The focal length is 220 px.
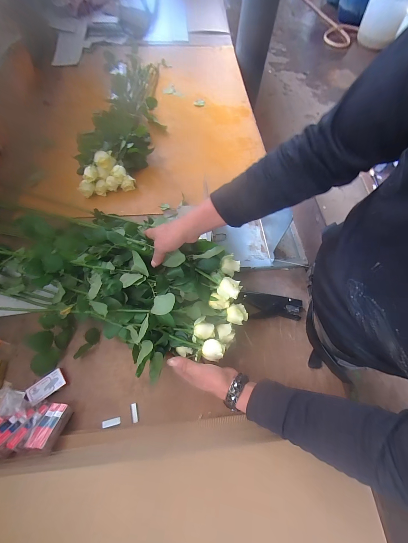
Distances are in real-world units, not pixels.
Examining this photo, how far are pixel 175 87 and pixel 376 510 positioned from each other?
134.8 cm

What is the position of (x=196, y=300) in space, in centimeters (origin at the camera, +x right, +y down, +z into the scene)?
(-1.7, 6.3, 48.2)

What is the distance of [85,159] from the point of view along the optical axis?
0.667 m

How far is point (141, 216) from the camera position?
2.146 feet

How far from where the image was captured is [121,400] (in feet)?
1.524

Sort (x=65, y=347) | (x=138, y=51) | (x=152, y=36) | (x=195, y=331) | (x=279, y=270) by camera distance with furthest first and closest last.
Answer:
(x=152, y=36) > (x=138, y=51) > (x=279, y=270) > (x=65, y=347) > (x=195, y=331)

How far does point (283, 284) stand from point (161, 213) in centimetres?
40.6

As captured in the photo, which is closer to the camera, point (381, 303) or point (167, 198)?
point (381, 303)

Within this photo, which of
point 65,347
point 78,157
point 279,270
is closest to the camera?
point 65,347

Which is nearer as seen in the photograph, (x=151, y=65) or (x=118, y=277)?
(x=118, y=277)

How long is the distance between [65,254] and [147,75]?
90.7 cm

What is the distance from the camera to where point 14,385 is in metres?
0.465

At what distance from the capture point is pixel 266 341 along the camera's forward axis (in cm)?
52.9

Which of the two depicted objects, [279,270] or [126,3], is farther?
[126,3]

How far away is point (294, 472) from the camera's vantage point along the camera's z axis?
1.210 ft

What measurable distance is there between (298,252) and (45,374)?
2.201ft

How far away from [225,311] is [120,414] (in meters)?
0.303

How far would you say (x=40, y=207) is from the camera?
0.614m

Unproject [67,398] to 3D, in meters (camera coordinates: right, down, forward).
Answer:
(-0.285, 0.264, 0.457)

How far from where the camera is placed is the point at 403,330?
20.3 centimetres

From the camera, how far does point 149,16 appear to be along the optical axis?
1.127 m

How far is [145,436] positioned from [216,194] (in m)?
0.471

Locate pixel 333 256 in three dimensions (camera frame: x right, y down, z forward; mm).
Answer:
(204, -24, 347)
